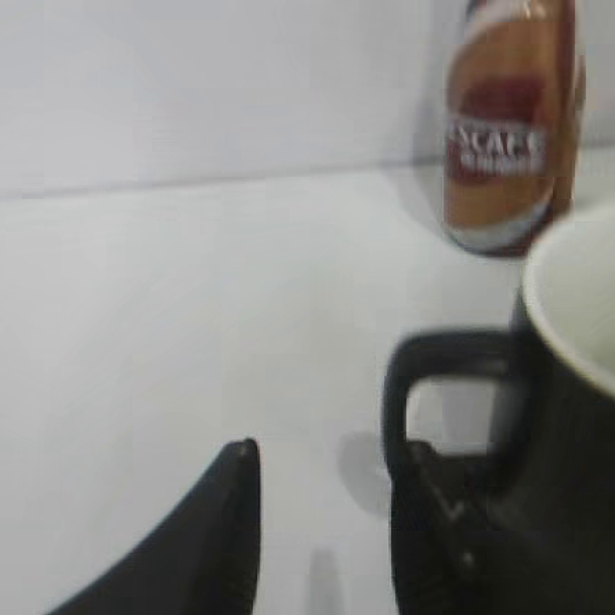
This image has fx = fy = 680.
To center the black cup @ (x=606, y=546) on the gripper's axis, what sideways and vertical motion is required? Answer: 2.5in right, 1.2in down.
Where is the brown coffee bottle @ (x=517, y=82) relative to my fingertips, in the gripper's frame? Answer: 3.0in right, 2.5in up, 7.1in forward.
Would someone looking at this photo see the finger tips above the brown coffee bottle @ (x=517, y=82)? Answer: No.
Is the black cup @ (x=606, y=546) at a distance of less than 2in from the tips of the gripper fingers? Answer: No.
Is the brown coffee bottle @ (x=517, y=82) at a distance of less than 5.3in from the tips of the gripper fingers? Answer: No.
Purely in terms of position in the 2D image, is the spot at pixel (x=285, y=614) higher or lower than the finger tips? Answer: Lower.
